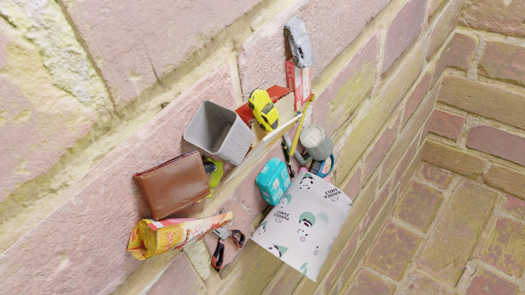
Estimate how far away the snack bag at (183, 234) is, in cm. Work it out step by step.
Opposite edges: (126, 248), (233, 214)
Real span ≈ 22.8 cm
Span in the image = √((233 − 126)² + (248 − 214)²) = 112 px
Focal length ≈ 380 px
Depth = focal length × real span / span in the image = 380 × 22.8 / 112 = 77.4 cm
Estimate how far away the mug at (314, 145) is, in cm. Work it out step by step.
Opposite edges: (305, 126), (326, 159)
Real span ≈ 11.9 cm
Span in the image = √((326 − 305)² + (159 − 126)²) = 39 px
Depth = focal length × real span / span in the image = 380 × 11.9 / 39 = 115.9 cm
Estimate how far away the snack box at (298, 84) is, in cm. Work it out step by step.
Opposite edges: (292, 56), (296, 111)
Real span ≈ 14.3 cm
Span in the image = √((296 − 292)² + (111 − 56)²) = 55 px
Depth = focal length × real span / span in the image = 380 × 14.3 / 55 = 98.8 cm
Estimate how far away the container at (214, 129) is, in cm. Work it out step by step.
Opposite edges: (192, 116), (249, 148)
Real span ≈ 12.9 cm
Span in the image = √((249 − 192)² + (148 − 116)²) = 65 px
Depth = focal length × real span / span in the image = 380 × 12.9 / 65 = 75.4 cm
